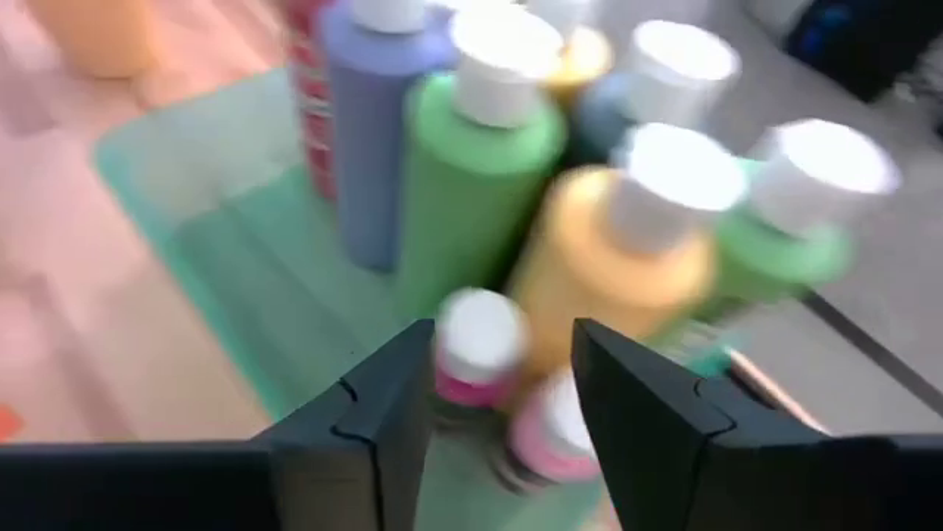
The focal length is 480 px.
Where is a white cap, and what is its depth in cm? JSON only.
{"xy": [827, 168], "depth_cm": 12.3}
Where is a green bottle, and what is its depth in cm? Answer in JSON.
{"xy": [486, 124], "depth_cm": 13.9}
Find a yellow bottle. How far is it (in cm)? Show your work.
Location: (616, 263)
Edges: (558, 182), (655, 332)
Size in pixels = √((655 - 558)² + (332 - 182)²) = 179 px
Real size ≈ 5.2 cm
Distance = focal length × real size / size in pixels = 480 × 5.2 / 179 = 13.9 cm
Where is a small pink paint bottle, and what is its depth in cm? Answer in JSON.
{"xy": [479, 323], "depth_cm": 15.2}
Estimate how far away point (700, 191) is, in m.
0.11
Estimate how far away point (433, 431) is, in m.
0.23
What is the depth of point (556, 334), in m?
0.15
